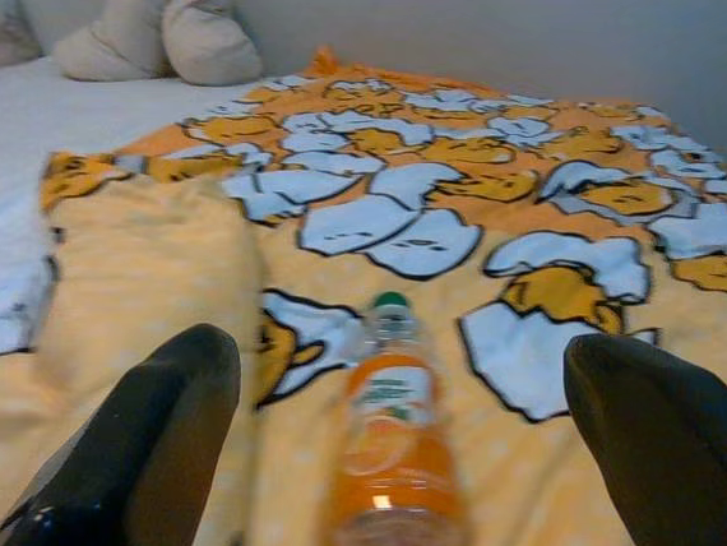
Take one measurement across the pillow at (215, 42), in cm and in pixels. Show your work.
Real size ≈ 18.4 cm
Opposite edges: (165, 42), (251, 42)
Size in pixels = 251 - 165 = 86 px
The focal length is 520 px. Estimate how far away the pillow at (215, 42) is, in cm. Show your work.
Distance = focal length * real size / size in pixels = 520 * 18.4 / 86 = 111.3 cm
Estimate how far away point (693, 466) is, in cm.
6.7
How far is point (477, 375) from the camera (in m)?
0.315
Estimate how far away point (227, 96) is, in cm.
99.9
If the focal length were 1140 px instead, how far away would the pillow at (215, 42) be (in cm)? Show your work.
Distance = focal length * real size / size in pixels = 1140 * 18.4 / 86 = 243.9 cm
